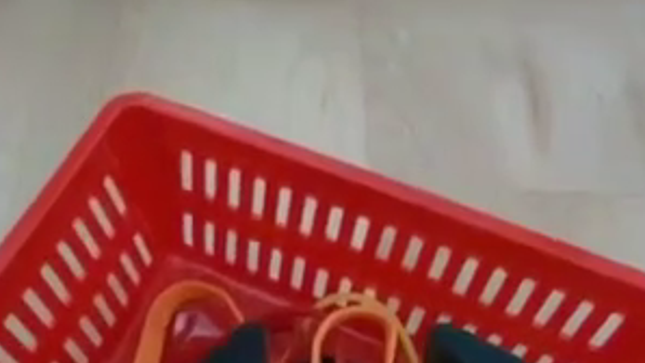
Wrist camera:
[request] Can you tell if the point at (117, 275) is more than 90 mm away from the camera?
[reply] Yes
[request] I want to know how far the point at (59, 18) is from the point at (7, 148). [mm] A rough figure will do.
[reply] Straight line: 67 mm.
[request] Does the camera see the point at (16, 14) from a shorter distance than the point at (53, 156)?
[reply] No
